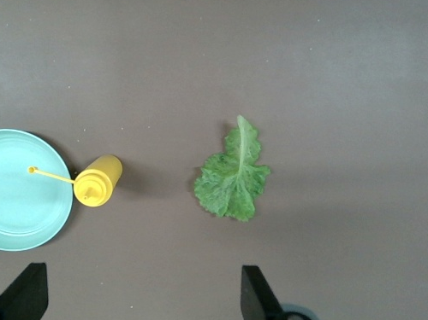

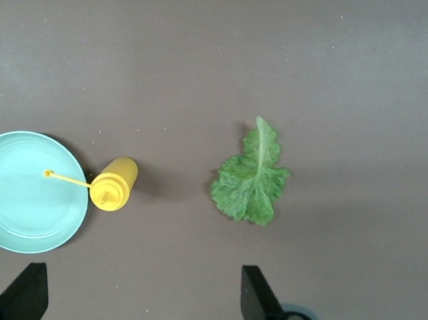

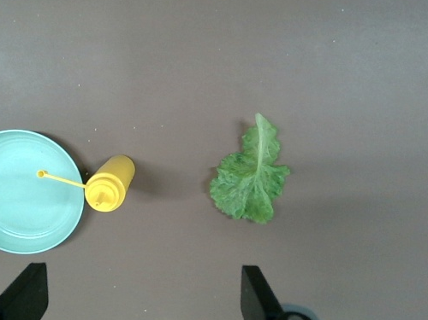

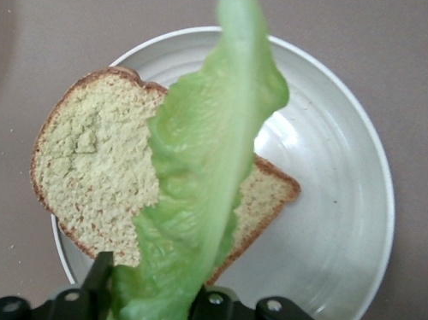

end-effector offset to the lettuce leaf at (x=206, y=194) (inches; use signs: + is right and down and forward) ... 0.9, -2.0, -1.8
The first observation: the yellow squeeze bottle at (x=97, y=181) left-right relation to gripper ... left
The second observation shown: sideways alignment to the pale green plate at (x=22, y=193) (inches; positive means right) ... -8.9
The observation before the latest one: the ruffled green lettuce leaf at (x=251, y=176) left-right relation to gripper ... right
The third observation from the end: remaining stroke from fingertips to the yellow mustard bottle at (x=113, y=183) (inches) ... 8.9
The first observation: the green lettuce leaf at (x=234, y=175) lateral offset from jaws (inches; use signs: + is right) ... 4.7
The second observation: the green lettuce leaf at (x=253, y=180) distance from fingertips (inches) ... 15.0
